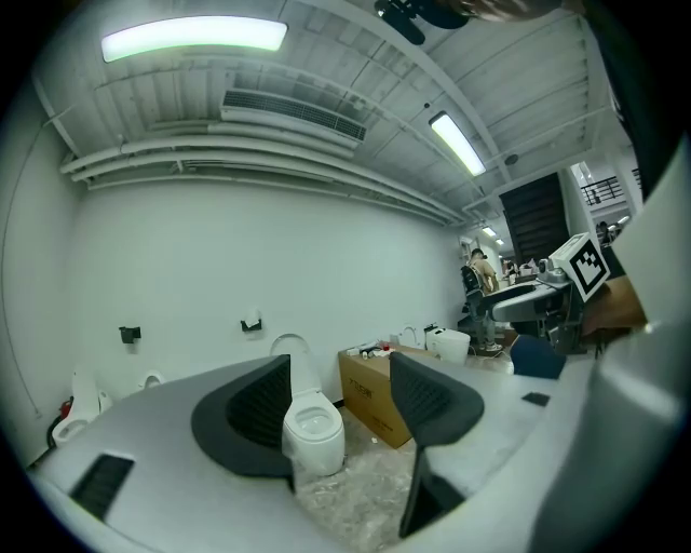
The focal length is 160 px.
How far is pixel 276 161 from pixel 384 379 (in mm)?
2079

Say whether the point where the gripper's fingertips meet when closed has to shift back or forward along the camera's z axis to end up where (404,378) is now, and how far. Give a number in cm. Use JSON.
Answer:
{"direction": "back", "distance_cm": 3.4}

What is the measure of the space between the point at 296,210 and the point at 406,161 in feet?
5.566

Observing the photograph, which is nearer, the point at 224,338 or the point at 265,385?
the point at 265,385

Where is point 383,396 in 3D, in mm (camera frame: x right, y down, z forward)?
(288, 889, 1040)

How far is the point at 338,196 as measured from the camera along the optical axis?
2022 mm

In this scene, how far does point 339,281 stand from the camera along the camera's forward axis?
1828 mm

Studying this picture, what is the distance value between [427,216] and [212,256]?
3.325 meters

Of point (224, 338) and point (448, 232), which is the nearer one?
point (224, 338)

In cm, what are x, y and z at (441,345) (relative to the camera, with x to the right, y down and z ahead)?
(142.8, 100.8, 212.9)

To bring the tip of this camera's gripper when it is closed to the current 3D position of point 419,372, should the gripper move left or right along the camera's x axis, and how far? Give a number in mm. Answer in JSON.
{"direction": "right", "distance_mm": 25}

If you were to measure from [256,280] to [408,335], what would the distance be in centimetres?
183.9

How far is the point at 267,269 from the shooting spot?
146.7 cm

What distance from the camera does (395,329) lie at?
7.038ft

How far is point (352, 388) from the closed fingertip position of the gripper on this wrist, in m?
1.678

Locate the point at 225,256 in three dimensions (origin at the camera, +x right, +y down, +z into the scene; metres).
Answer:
(-1.089, -0.191, 1.284)

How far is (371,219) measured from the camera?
7.388 ft

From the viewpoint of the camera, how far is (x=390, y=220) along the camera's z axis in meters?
2.455

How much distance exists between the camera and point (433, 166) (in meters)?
2.035

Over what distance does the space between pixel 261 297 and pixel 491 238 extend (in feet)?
24.372

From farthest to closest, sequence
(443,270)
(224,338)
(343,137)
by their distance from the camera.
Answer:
(443,270) > (343,137) > (224,338)

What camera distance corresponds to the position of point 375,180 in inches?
73.86

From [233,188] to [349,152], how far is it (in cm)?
125.7

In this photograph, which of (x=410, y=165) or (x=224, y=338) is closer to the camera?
(x=224, y=338)

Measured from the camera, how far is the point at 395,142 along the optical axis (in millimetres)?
1616

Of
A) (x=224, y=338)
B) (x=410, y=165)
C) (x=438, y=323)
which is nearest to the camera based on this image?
(x=224, y=338)

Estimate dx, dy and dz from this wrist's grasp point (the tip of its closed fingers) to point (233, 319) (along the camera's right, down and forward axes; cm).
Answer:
(-98.5, 31.3, 114.1)
